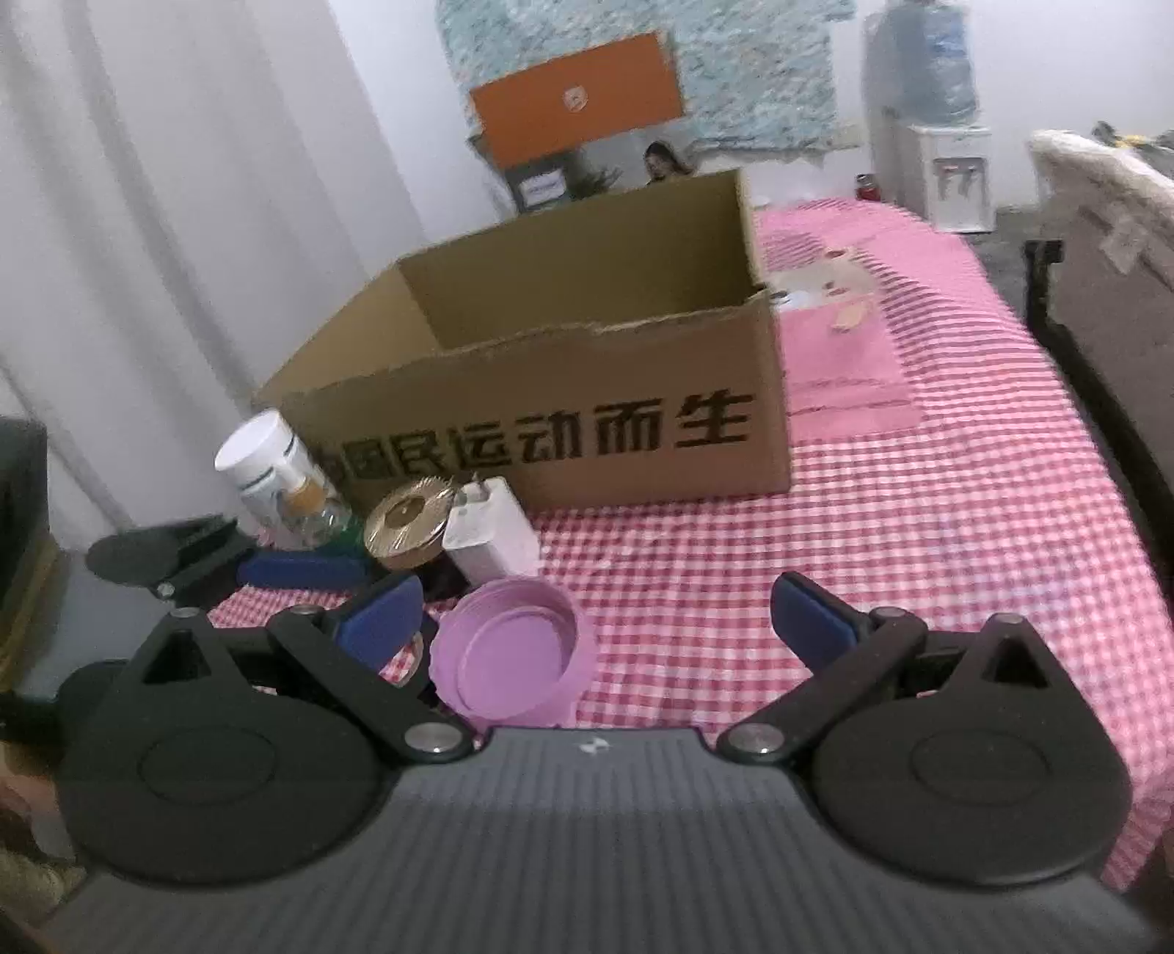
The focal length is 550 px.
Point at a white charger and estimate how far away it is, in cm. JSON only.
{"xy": [491, 539], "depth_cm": 23.4}
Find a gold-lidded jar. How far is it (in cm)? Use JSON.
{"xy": [407, 525], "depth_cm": 26.5}
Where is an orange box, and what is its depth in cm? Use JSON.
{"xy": [580, 99], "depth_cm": 99.8}
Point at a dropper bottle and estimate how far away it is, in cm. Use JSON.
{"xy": [312, 506], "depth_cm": 26.0}
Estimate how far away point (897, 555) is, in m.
0.213
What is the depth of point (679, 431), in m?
0.244
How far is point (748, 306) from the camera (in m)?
0.193
